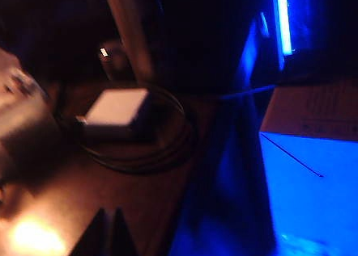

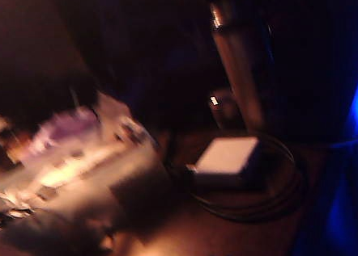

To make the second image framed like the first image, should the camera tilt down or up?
down
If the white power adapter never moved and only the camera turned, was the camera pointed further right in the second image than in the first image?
no
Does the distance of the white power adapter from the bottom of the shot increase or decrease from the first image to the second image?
decrease
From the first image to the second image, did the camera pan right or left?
left
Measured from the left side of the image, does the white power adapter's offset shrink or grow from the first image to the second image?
grow
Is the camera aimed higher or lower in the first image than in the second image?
lower
